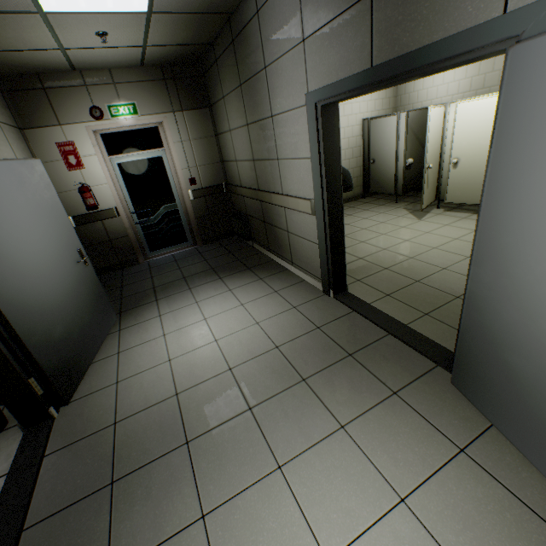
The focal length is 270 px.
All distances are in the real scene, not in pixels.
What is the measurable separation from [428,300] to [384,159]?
484cm

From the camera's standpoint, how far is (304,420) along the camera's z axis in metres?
1.99

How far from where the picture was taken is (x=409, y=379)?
7.11 feet

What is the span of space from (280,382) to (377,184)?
632cm

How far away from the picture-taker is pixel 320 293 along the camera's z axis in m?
3.53

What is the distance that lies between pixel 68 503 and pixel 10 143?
4236mm

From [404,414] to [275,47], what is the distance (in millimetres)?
3566

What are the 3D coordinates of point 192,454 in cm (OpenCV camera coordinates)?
(-56, 126, 190)

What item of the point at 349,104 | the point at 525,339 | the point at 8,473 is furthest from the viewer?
the point at 349,104

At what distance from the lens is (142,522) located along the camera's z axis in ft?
5.19

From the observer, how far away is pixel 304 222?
3451 millimetres

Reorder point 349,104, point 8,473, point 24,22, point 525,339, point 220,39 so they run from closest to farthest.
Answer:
point 525,339, point 8,473, point 24,22, point 220,39, point 349,104

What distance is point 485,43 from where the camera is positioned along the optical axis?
1306 millimetres

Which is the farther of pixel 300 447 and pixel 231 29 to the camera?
pixel 231 29

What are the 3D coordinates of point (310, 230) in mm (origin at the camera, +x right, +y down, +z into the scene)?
(469, -521, 3369)

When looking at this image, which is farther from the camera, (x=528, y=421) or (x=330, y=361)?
(x=330, y=361)

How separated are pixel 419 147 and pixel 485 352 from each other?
632cm

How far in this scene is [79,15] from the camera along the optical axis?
2801mm

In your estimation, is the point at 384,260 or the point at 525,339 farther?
the point at 384,260

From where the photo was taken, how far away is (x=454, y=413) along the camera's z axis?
1868 mm

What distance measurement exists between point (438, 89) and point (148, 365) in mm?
7915

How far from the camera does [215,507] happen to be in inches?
62.8

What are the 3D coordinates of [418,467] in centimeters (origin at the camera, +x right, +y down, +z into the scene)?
(86, 115, 162)
